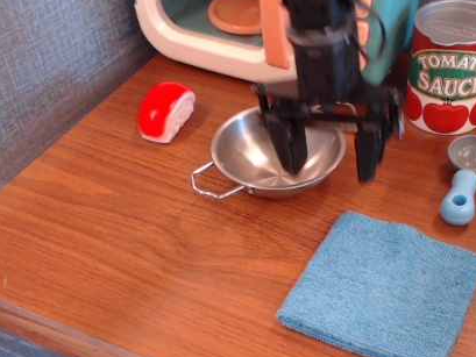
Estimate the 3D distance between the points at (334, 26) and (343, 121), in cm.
6.9
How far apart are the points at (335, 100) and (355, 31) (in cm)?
4.9
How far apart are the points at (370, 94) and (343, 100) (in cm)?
1.7
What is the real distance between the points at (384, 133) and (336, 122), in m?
0.033
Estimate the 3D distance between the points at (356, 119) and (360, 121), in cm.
0.3
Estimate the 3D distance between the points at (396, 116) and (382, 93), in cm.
2.0
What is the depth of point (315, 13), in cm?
41.8
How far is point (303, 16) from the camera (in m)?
0.422
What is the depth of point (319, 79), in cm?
44.8
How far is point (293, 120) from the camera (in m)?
0.485
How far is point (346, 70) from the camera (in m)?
0.458
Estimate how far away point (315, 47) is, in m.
0.433
